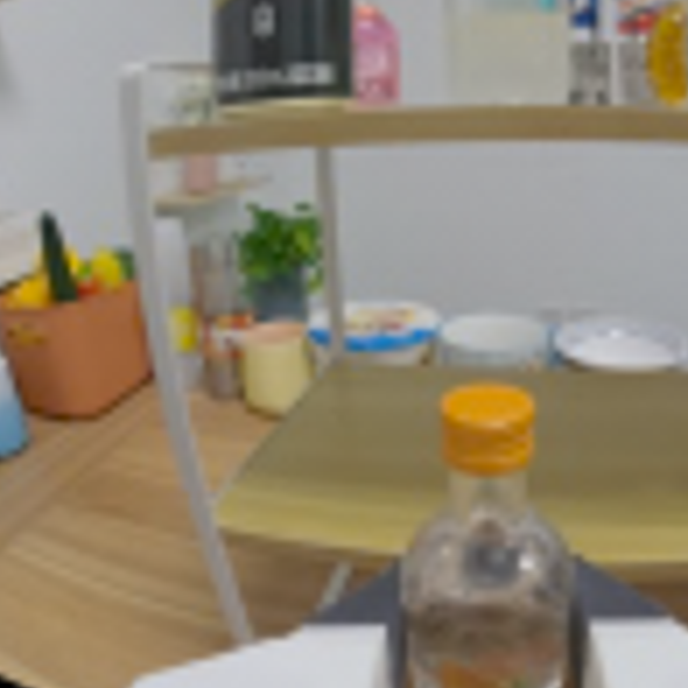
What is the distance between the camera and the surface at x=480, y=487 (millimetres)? About 101 mm
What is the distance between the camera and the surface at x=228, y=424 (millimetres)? About 707 mm
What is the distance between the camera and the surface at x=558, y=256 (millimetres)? About 1932 mm
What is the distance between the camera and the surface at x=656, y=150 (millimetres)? About 1709 mm
